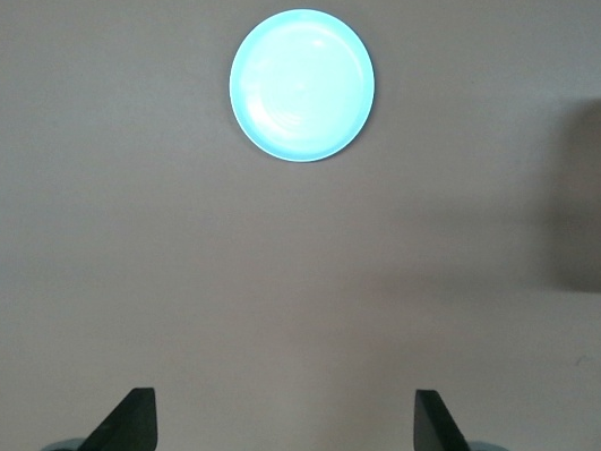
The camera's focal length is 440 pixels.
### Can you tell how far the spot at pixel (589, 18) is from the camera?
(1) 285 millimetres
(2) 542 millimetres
2

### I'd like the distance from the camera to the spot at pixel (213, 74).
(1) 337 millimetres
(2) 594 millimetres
2

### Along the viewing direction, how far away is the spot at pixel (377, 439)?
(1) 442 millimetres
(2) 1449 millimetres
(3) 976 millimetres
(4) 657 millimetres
4

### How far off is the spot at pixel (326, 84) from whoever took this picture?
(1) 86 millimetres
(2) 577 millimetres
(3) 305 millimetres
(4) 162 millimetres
2

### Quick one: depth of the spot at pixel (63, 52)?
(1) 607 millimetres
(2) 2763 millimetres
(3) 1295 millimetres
1

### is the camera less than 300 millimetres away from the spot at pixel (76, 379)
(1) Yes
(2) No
2

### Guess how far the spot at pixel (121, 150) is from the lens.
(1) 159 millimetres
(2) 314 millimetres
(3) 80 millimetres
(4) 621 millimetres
4

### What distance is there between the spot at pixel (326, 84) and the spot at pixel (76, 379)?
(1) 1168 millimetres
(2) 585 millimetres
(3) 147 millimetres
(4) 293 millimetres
2

